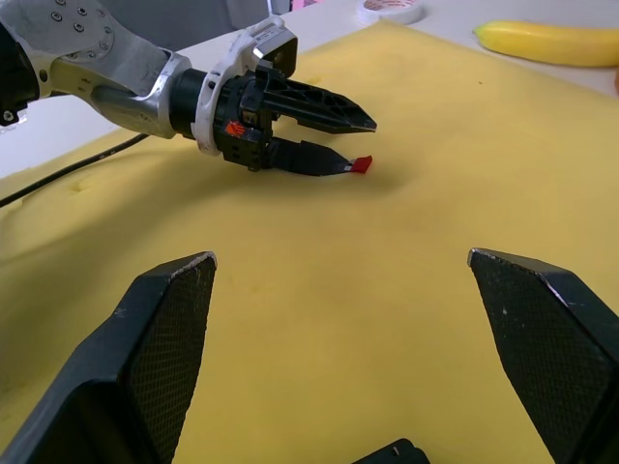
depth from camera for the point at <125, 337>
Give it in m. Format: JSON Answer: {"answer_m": 0.060}
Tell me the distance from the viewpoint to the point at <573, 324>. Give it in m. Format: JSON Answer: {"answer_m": 0.064}
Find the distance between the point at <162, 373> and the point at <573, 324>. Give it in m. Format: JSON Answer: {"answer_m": 0.071}
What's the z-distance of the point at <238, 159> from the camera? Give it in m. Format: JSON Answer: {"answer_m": 0.291}
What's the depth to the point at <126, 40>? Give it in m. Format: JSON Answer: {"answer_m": 0.263}
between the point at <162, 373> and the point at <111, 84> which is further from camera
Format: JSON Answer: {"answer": "point at <111, 84>"}
